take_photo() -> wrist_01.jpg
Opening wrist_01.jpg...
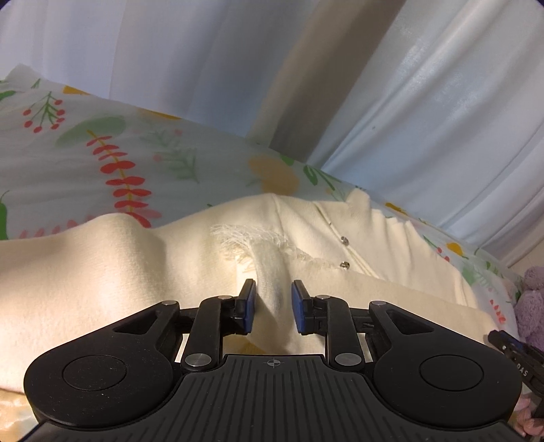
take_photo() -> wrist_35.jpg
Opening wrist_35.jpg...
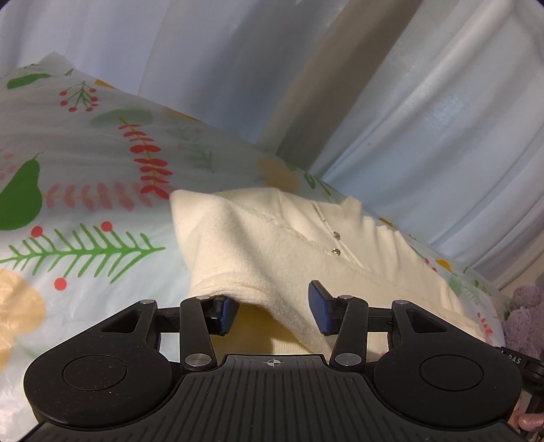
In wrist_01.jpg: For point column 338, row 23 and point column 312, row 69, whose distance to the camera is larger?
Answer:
Point column 312, row 69.
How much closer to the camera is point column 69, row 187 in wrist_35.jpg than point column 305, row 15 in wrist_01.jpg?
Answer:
1.8 inches.
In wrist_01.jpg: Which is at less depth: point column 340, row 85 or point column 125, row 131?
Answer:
Point column 125, row 131.
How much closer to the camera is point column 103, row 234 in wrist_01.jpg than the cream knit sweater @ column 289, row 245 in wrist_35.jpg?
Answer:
2.9 inches.
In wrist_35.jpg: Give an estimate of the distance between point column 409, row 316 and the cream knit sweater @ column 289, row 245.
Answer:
5.2 inches.
